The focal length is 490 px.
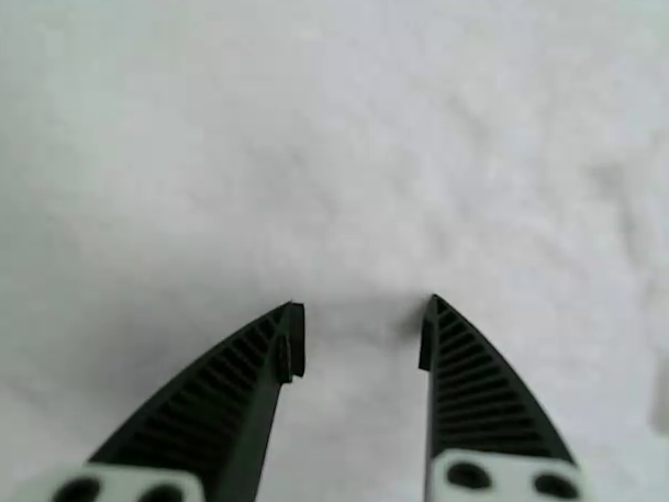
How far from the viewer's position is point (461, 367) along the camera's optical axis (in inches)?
4.21

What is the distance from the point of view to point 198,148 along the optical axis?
0.501 feet

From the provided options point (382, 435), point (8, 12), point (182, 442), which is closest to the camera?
point (182, 442)

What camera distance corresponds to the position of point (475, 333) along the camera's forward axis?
0.12 m

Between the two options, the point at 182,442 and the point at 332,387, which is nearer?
the point at 182,442

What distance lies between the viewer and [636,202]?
15.2cm

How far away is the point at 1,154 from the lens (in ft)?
0.51

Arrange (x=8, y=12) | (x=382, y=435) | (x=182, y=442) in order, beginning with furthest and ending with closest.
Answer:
(x=382, y=435)
(x=8, y=12)
(x=182, y=442)

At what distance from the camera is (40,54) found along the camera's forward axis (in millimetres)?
147

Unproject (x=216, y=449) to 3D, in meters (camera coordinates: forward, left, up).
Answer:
(0.085, 0.020, -0.034)

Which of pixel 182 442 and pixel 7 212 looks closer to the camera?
pixel 182 442

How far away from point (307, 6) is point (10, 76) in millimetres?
92

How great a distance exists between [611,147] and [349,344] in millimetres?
100

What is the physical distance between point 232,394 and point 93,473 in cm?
3.2

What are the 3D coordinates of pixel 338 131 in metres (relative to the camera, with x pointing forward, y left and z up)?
(0.150, -0.001, 0.036)

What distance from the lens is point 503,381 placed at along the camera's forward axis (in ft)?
0.33

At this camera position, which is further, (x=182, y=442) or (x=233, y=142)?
(x=233, y=142)

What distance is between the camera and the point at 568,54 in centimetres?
14.2

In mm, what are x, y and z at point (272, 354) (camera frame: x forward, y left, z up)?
(118, 15, -25)

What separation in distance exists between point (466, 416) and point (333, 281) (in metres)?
0.08

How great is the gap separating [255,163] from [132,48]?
4.8 centimetres

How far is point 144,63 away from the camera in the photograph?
14.7 cm
